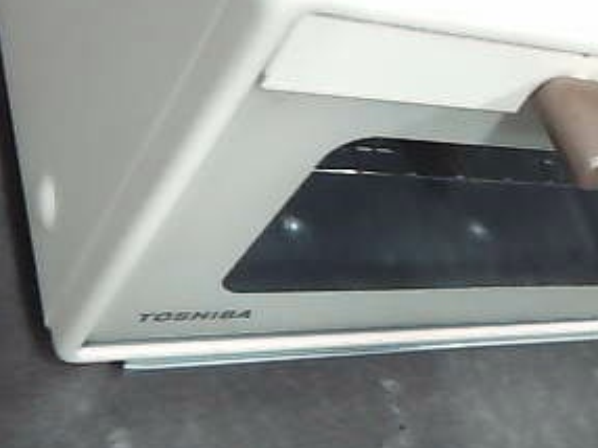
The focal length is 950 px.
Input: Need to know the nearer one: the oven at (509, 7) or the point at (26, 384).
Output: The closer one is the oven at (509, 7).
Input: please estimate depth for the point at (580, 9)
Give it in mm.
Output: Somewhere near 221 mm.
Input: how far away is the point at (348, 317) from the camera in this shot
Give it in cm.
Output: I'd estimate 35.3 cm.
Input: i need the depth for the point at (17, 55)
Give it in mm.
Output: 345 mm from the camera.
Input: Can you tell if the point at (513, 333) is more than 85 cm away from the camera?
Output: no
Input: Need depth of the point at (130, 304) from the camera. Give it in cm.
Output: 29.3 cm from the camera.
